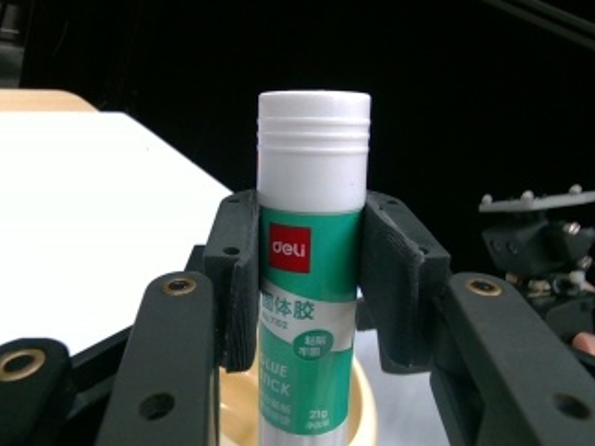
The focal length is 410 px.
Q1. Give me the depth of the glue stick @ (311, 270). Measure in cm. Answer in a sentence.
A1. The glue stick @ (311, 270) is at a depth of 8.4 centimeters.

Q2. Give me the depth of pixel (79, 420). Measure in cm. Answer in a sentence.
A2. Pixel (79, 420) is at a depth of 6.0 centimeters.

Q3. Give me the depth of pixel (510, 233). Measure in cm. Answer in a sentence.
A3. Pixel (510, 233) is at a depth of 24.4 centimeters.

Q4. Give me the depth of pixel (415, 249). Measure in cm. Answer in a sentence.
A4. Pixel (415, 249) is at a depth of 7.2 centimeters.

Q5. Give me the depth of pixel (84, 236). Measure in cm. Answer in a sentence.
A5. Pixel (84, 236) is at a depth of 30.6 centimeters.

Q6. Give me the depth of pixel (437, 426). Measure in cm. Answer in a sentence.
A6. Pixel (437, 426) is at a depth of 31.5 centimeters.

